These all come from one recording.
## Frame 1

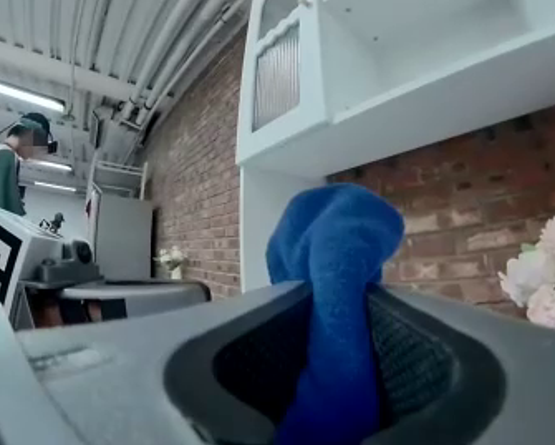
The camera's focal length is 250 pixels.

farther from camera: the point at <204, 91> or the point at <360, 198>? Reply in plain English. My answer is the point at <204, 91>.
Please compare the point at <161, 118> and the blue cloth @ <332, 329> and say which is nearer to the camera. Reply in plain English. I'd say the blue cloth @ <332, 329>.
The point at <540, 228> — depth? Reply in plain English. 33.9 cm from the camera.
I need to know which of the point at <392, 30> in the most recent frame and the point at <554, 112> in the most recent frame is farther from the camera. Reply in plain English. The point at <392, 30> in the most recent frame, it's more distant.
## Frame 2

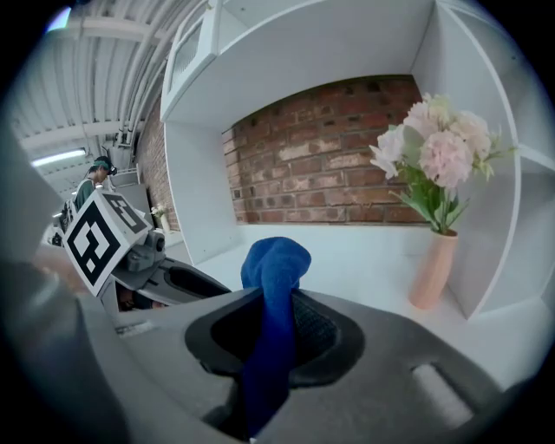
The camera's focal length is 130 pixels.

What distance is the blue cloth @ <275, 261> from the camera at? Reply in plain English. About 11.0 cm from the camera.
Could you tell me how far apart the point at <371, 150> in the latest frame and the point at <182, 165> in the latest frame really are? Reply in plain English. Around 59.6 cm, point to point.
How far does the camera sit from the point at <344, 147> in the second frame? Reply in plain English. The depth is 35.1 cm.
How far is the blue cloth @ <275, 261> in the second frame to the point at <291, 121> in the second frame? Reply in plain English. 49.4 cm or so.
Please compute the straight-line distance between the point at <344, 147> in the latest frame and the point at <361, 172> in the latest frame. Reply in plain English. Estimated: 9.8 cm.
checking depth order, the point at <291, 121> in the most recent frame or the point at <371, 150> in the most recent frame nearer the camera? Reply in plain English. Pretty sure it's the point at <371, 150> in the most recent frame.
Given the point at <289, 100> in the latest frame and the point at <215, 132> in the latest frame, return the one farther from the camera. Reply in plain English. The point at <215, 132> in the latest frame is the more distant one.
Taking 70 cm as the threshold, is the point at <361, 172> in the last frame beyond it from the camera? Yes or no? no
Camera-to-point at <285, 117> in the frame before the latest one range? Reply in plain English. Somewhere near 46.7 cm.
